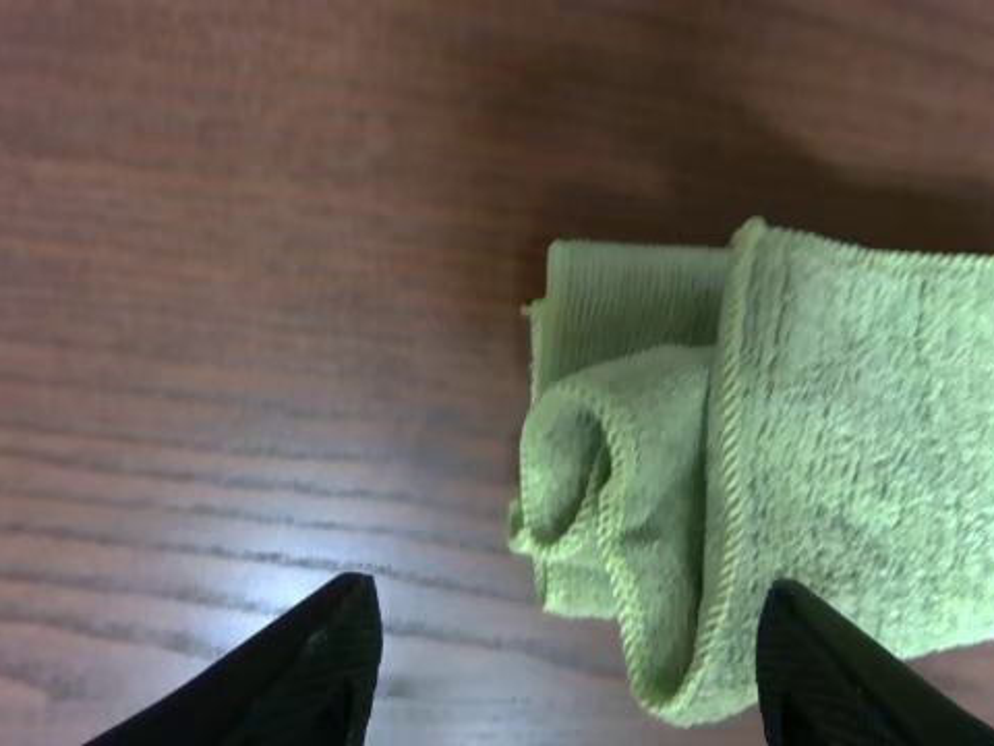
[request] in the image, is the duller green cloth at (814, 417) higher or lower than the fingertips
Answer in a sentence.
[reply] In the image, the duller green cloth at (814, 417) appears higher than the fingertips.
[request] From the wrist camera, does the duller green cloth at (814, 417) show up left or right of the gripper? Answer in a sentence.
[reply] To grasp the duller green cloth at (814, 417), the jaws have to slide right.
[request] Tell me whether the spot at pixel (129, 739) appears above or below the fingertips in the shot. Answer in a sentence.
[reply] The spot at pixel (129, 739) appears below the fingertips in the shot.
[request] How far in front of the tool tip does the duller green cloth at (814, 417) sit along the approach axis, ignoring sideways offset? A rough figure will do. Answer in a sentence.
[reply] Depth-wise, along the approach, the duller green cloth at (814, 417) lies in front of the fingers by 6 cm.
